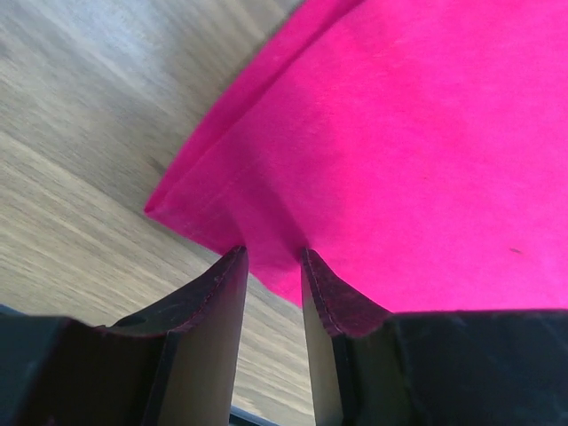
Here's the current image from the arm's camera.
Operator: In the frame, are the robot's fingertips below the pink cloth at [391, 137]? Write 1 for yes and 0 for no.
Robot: 1
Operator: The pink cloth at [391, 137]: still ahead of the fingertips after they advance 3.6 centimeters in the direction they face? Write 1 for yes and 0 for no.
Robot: 0
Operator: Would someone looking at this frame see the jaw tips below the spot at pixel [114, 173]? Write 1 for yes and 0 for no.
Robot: 1
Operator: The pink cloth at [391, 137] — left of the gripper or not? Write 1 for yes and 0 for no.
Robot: 0
